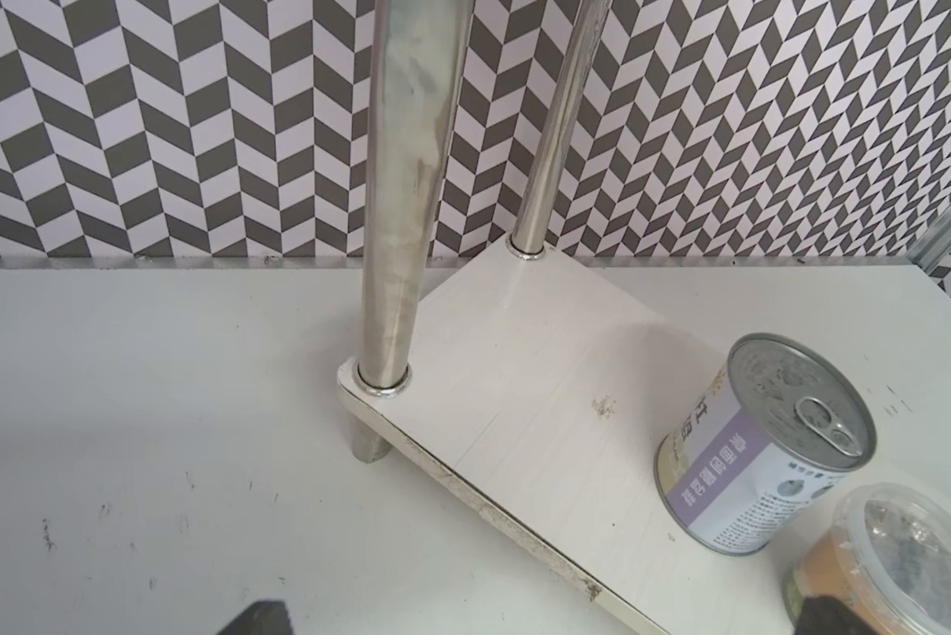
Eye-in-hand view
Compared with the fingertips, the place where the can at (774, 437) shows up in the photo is higher.
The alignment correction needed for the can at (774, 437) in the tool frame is 11 centimetres right and 7 centimetres down.
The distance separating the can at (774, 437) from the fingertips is 18 centimetres.
